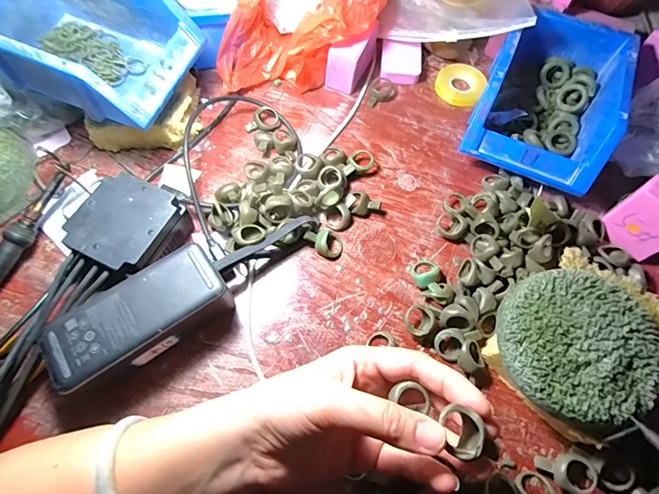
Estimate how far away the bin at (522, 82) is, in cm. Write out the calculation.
Opposite edges: (587, 20), (527, 178)
Actual size ≈ 17.1 cm
Size in pixels = √((587 − 527)² + (178 − 20)²) = 169 px
Focal length ≈ 390 px
Depth = focal length × actual size / size in pixels = 390 × 17.1 / 169 = 39.5 cm
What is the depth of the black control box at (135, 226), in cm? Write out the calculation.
Opposite edges: (166, 189), (97, 265)
Actual size ≈ 8.9 cm
Size in pixels = √((166 − 97)² + (265 − 189)²) = 103 px
Depth = focal length × actual size / size in pixels = 390 × 8.9 / 103 = 33.7 cm
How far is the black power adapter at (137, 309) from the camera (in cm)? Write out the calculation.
Opposite edges: (46, 368), (220, 274)
Actual size ≈ 15.5 cm
Size in pixels = √((220 − 46)² + (368 − 274)²) = 198 px
Depth = focal length × actual size / size in pixels = 390 × 15.5 / 198 = 30.5 cm
